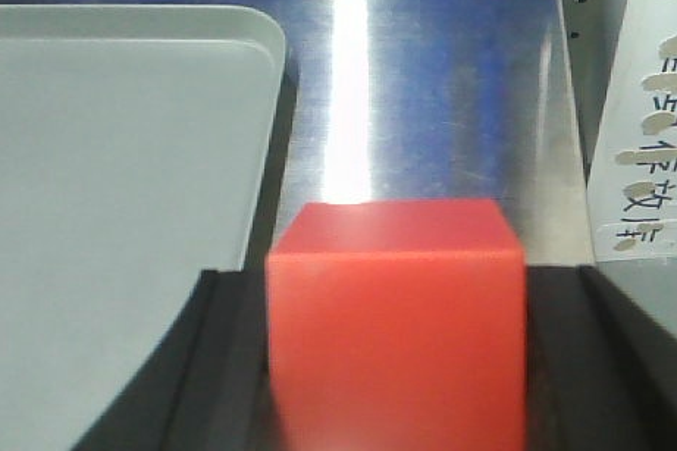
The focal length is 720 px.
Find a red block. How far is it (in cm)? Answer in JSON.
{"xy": [398, 296], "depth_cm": 9.2}
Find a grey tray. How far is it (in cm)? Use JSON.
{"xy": [97, 134], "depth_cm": 34.1}
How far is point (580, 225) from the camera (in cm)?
30.3
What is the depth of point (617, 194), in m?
1.018
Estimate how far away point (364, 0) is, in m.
0.398
